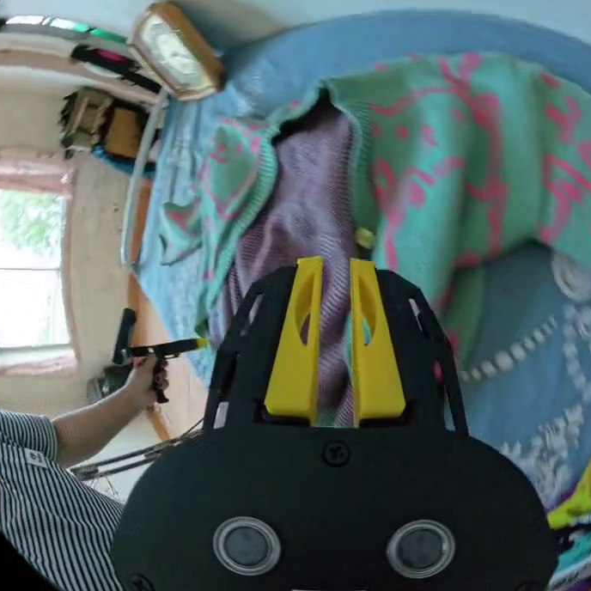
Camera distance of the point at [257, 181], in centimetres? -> 47.3 cm.
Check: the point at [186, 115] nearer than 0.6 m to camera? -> No.
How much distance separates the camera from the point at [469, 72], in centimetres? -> 17.6 cm.
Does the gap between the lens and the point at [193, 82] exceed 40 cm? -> Yes.
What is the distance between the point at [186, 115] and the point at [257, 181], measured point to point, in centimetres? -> 73.3 cm.
